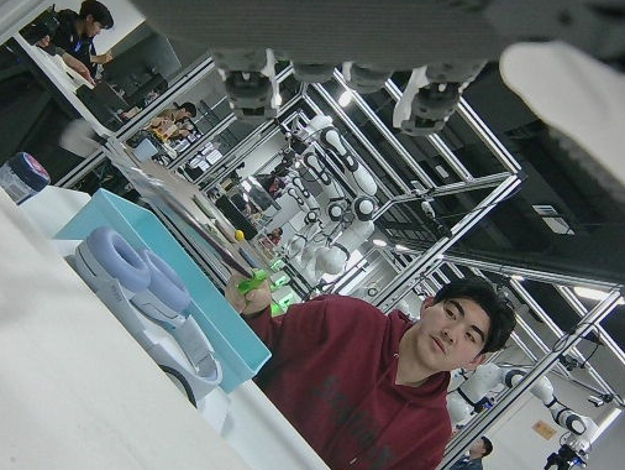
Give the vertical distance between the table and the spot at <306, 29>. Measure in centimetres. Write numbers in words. Nineteen centimetres
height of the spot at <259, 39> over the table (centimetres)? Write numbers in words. Eighteen centimetres
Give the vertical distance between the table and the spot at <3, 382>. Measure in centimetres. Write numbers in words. Zero centimetres
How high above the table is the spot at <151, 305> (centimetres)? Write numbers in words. Zero centimetres
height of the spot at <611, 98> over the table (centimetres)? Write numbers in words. Twenty-one centimetres
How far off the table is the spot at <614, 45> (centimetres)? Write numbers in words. Twenty-one centimetres
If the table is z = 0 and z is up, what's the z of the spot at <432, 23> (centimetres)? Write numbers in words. Twenty centimetres
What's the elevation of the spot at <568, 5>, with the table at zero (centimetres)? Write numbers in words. Twenty-one centimetres
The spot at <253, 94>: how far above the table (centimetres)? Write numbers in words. Eighteen centimetres
